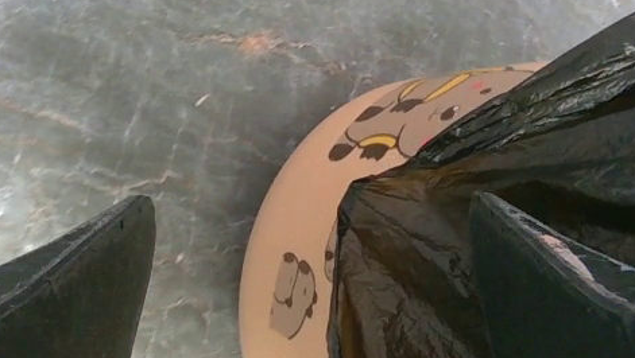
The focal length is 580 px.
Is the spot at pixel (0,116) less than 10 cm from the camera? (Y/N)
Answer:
N
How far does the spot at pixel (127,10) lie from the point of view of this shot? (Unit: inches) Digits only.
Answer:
9.2
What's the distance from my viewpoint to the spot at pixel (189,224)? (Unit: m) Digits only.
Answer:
0.265
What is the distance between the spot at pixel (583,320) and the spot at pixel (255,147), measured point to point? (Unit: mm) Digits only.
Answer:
205
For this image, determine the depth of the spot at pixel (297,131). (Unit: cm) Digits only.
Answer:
28.7
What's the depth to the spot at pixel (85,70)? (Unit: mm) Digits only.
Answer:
230
